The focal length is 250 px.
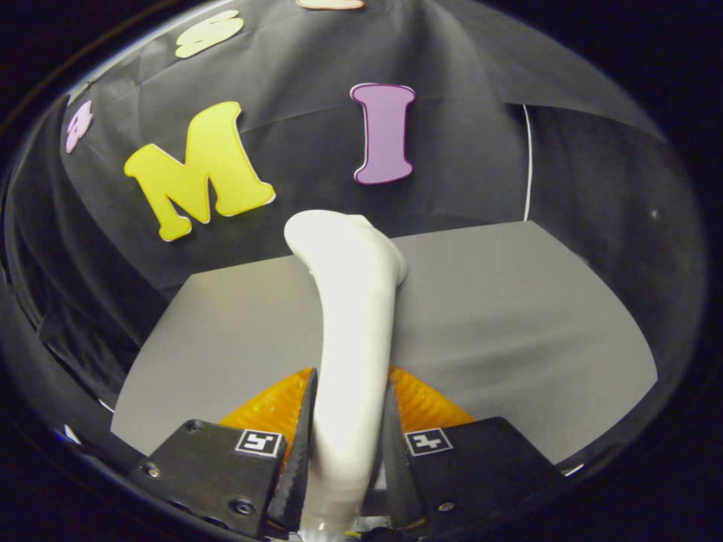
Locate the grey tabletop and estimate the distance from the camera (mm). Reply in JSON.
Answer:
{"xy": [509, 324], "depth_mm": 171}

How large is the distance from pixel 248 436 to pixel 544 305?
0.781ft

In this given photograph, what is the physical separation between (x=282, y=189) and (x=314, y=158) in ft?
0.343

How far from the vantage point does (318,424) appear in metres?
0.090

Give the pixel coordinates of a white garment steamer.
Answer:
(352, 330)

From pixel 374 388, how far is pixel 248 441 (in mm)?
67

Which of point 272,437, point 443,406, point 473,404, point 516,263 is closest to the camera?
point 272,437

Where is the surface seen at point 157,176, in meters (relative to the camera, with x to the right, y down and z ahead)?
(-0.455, -0.256, 0.373)

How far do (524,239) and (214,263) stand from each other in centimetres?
65.9

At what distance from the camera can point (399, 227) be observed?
654mm

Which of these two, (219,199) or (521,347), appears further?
(219,199)

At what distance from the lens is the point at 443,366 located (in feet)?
0.511

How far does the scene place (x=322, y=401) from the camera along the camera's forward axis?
0.101m

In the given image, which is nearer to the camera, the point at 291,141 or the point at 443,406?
the point at 443,406

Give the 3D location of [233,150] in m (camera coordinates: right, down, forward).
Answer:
(-0.258, -0.289, 0.403)

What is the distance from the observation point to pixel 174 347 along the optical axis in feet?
0.643

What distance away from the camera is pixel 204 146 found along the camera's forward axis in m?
0.373

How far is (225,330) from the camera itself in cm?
21.2

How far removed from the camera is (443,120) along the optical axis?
0.455 metres
